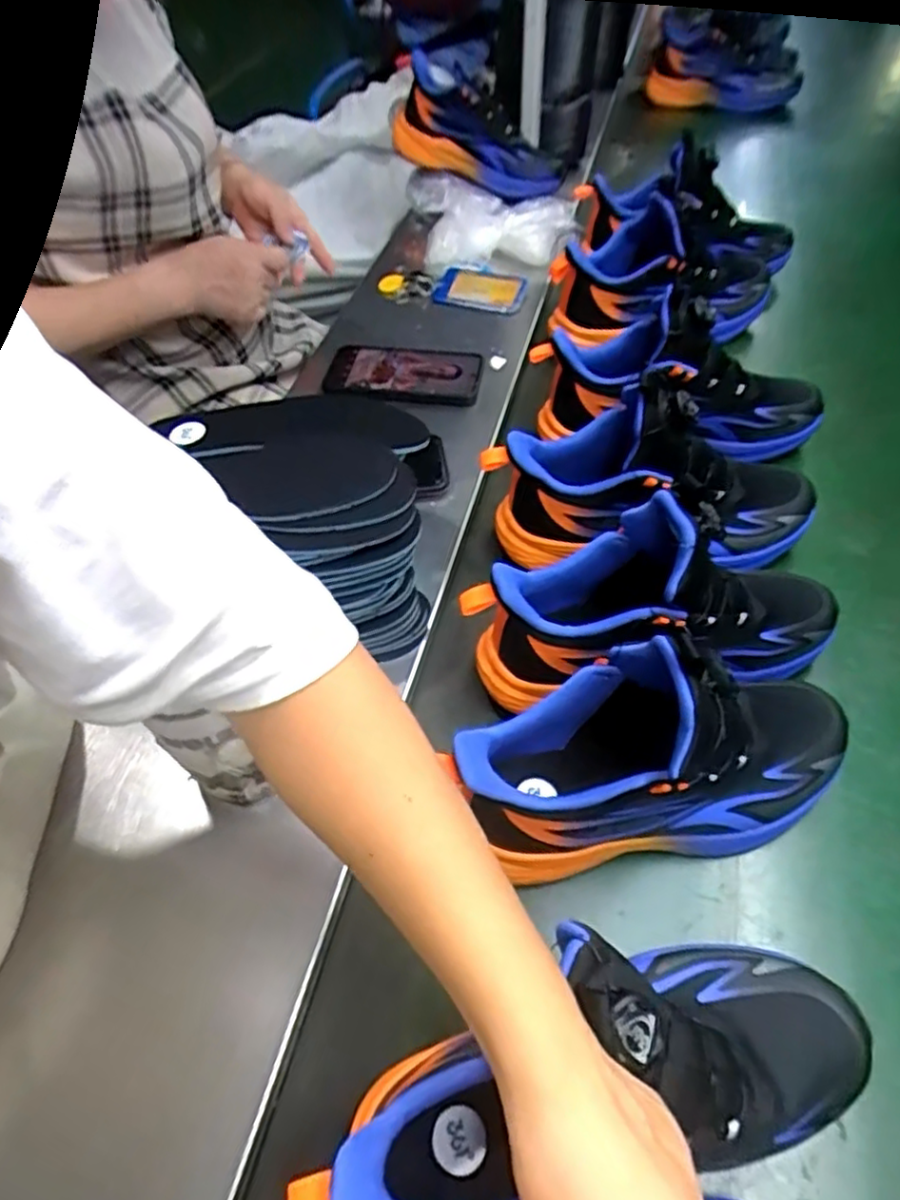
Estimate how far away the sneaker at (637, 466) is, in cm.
54.8
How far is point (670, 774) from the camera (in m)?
0.36
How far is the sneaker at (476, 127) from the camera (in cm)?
97.5
